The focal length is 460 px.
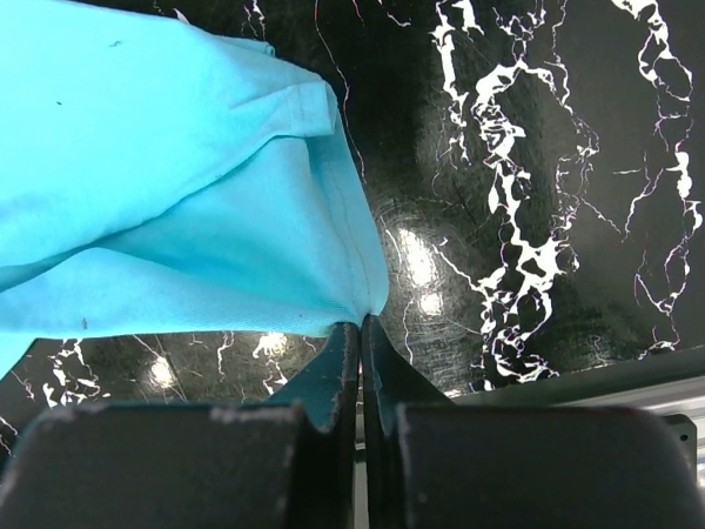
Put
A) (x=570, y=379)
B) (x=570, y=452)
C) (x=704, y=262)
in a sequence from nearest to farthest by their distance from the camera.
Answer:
(x=570, y=452) → (x=704, y=262) → (x=570, y=379)

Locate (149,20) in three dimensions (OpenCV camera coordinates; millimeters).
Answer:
(-106, -127, 241)

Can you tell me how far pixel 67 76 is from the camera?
259 mm

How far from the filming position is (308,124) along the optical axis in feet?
0.80

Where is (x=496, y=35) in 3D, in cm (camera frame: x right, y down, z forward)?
(7.9, -12.6, 24.9)

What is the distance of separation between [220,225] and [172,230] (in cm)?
3.7

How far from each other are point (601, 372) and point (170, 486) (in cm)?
35.7

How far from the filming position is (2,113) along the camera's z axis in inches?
10.66

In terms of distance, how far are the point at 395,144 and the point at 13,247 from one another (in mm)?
249

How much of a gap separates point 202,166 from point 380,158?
0.10m

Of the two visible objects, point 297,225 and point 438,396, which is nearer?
point 438,396

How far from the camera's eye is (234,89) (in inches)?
9.55

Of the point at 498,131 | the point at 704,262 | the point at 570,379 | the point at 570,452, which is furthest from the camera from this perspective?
the point at 570,379

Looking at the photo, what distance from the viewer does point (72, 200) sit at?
0.28m

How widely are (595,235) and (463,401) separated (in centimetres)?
15.0

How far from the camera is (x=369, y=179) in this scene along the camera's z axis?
28.2cm

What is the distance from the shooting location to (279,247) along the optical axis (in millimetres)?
232

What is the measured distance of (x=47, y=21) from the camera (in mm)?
249

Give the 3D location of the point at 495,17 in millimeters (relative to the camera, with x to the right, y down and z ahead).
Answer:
(78, -134, 246)

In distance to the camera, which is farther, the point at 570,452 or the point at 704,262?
the point at 704,262

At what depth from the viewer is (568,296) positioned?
30.4 cm

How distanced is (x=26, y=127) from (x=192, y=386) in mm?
199

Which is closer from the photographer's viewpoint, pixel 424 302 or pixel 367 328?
pixel 367 328
